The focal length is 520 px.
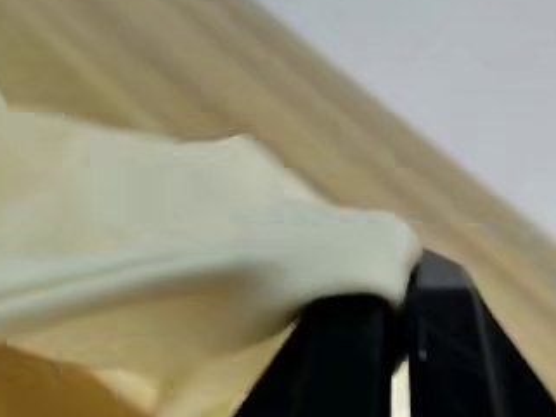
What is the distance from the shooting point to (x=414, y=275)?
7.5cm

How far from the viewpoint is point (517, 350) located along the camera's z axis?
0.209ft

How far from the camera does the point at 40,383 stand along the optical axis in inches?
7.39

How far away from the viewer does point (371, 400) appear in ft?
0.201
